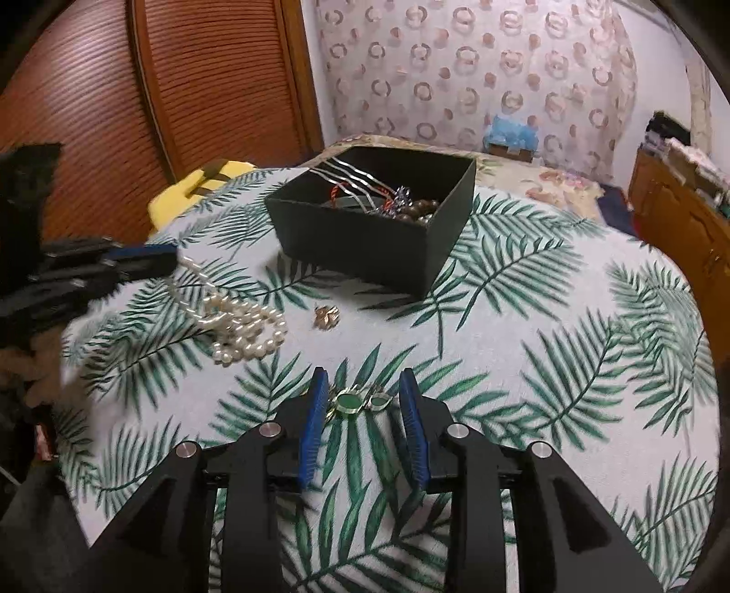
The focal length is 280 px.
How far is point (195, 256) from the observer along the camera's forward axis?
0.264 metres

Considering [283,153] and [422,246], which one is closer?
[422,246]

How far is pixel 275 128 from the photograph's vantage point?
1034mm

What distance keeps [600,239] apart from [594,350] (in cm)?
14.9

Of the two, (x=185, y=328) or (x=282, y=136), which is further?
(x=282, y=136)

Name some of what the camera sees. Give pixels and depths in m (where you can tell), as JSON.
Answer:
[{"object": "white pearl necklace", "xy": [246, 328]}, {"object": "palm-leaf printed bed cover", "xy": [524, 319], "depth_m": 0.159}, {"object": "open black rectangular box", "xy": [365, 242], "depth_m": 0.169}, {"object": "green-stone gold brooch", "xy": [361, 398], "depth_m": 0.140}, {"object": "small gold trinket", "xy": [325, 315], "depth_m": 0.176}]

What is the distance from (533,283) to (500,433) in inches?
4.49

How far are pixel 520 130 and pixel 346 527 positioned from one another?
6.929ft

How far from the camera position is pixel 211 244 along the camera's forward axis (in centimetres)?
27.4

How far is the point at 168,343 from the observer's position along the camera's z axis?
0.183 m

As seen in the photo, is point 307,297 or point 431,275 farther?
point 307,297

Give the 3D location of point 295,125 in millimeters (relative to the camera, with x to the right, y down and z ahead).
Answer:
(-333, -888, 1136)

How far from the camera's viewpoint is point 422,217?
0.217 metres

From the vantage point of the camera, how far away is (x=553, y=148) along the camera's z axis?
137.1 centimetres

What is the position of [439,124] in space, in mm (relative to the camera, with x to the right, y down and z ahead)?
(548, -1321, 1668)

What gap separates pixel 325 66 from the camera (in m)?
1.600

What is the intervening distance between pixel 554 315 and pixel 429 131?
2.080m

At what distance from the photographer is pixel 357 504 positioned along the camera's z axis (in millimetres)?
104
